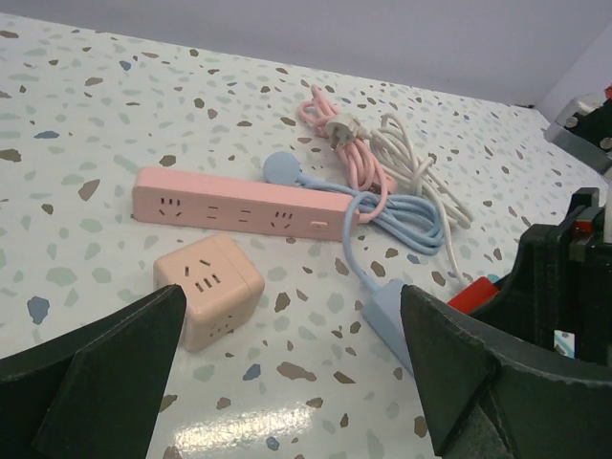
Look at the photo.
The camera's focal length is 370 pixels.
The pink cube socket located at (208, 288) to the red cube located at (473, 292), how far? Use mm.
Approximately 188 millimetres.

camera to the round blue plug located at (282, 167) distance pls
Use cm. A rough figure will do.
Looks like 38 centimetres.

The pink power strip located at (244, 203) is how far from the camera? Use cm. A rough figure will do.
It's roughly 32 centimetres from the lens.

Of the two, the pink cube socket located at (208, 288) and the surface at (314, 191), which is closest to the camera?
Looks like the pink cube socket located at (208, 288).

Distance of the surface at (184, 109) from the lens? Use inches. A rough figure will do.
The camera is 17 inches from the surface at (184, 109).

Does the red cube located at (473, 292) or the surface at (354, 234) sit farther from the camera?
The surface at (354, 234), by depth.

